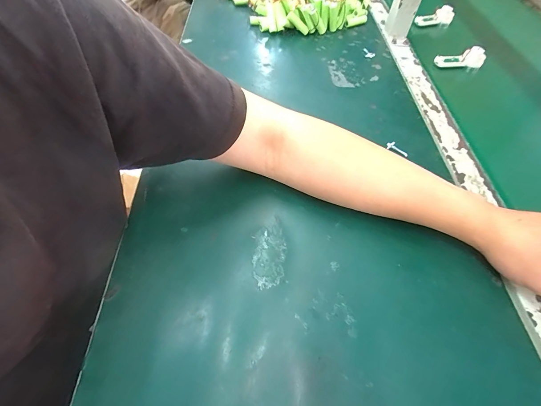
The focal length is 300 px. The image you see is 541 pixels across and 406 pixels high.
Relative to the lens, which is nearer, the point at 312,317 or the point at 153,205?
the point at 312,317

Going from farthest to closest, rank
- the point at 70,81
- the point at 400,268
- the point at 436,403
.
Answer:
the point at 400,268
the point at 436,403
the point at 70,81

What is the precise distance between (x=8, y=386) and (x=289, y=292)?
249mm

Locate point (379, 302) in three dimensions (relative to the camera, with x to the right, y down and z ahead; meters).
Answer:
(0.107, 0.097, 0.289)

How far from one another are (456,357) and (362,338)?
0.081 m

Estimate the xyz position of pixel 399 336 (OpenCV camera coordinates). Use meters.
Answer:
(0.118, 0.121, 0.269)

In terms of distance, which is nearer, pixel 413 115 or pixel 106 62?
pixel 106 62

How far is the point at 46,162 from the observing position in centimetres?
20.3

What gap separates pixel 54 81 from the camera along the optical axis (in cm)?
17.9

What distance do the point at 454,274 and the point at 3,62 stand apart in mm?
395

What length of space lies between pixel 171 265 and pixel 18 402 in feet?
0.535

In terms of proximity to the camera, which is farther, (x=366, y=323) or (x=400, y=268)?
(x=400, y=268)

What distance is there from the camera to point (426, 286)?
0.980 feet

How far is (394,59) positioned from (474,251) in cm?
40.0

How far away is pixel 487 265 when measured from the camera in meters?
0.314

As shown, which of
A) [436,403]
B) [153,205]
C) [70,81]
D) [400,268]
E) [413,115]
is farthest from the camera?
[413,115]

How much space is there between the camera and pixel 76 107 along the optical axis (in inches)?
7.60

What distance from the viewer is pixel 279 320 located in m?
0.275

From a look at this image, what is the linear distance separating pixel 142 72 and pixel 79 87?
0.043 metres

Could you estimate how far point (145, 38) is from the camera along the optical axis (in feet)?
0.699

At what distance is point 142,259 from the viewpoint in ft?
0.983

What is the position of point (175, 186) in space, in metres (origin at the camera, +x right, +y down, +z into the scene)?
(-0.115, -0.020, 0.361)

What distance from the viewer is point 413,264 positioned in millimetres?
313
